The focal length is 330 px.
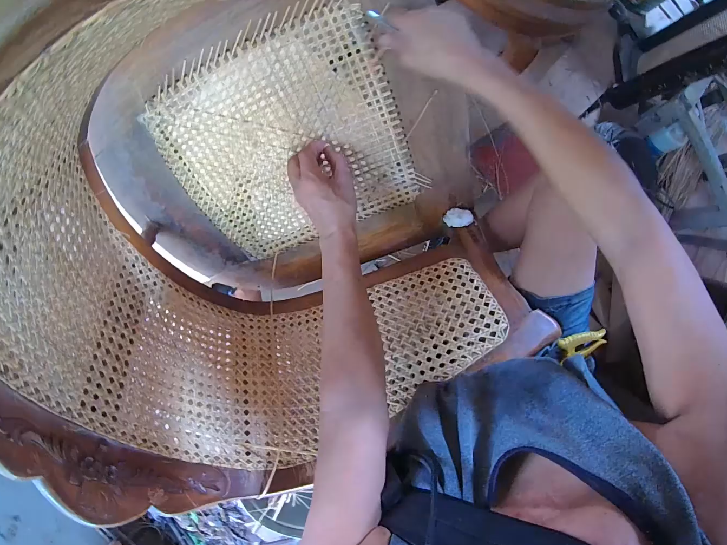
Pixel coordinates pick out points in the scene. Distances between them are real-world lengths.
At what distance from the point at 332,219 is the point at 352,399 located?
218 millimetres

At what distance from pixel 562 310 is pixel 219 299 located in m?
0.561

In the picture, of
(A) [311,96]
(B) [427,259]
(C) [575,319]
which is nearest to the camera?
(A) [311,96]

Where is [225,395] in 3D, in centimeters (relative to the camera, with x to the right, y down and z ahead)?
(-20.0, 18.2, 43.5)

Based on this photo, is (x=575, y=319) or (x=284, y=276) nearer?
(x=575, y=319)

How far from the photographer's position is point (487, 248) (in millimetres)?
546

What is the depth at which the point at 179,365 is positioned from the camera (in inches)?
15.66

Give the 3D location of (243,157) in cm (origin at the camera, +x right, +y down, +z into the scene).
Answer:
(-16.7, -16.2, 42.6)

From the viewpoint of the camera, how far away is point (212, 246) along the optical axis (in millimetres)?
534

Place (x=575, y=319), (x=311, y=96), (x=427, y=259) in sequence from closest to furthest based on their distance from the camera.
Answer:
(x=311, y=96) → (x=575, y=319) → (x=427, y=259)

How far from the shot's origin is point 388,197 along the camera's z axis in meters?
0.541

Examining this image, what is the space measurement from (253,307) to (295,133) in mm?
309

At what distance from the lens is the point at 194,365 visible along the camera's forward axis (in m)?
0.423

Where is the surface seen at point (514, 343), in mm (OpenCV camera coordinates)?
(220, 103, 439)

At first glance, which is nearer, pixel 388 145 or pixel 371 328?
pixel 371 328

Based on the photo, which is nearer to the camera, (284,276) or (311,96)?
(311,96)

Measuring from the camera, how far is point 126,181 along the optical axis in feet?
1.311

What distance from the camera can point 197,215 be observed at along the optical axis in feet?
1.573

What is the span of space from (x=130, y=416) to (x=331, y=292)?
29.8 cm

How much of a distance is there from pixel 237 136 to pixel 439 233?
15.82 inches

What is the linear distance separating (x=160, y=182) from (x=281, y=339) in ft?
1.066

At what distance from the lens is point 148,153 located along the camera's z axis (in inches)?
14.81

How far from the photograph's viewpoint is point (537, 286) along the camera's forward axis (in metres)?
0.483
